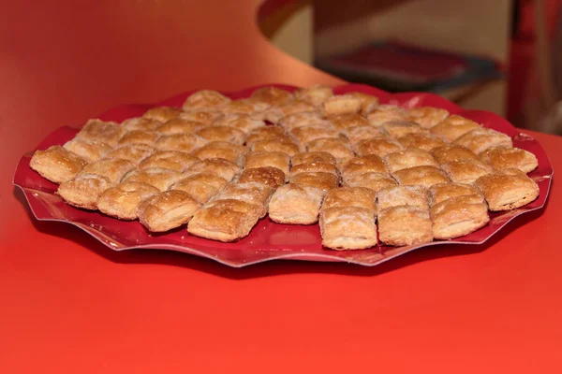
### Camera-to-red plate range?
About 746mm.

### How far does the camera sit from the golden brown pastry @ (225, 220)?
Roughly 725mm from the viewpoint.

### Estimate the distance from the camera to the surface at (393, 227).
Its depth is about 709mm.

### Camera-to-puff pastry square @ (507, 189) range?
748mm, roughly.

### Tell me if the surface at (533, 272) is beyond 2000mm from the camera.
No.

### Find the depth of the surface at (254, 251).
Roughly 716mm.

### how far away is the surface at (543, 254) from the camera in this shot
Looks like 712mm.

